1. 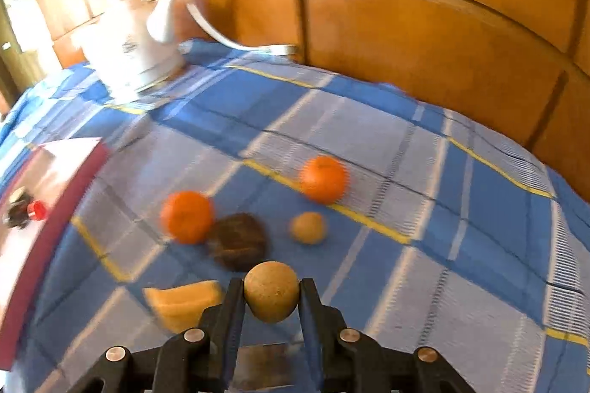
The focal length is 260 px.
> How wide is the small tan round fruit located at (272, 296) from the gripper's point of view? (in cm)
I'd say 2.4 cm.
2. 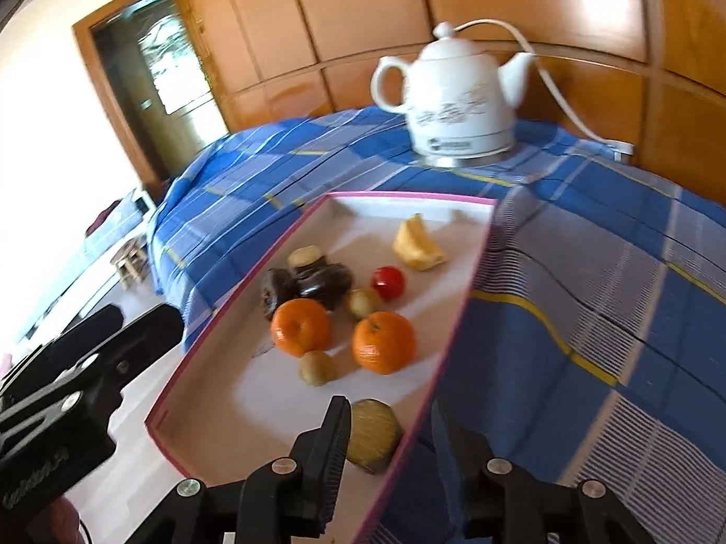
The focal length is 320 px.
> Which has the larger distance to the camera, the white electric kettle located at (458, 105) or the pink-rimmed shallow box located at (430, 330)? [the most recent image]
That's the white electric kettle.
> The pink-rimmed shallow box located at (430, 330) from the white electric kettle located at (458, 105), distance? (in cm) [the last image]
Straight line: 28.4 cm.
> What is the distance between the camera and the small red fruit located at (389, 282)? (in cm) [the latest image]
Approximately 23.7 cm.
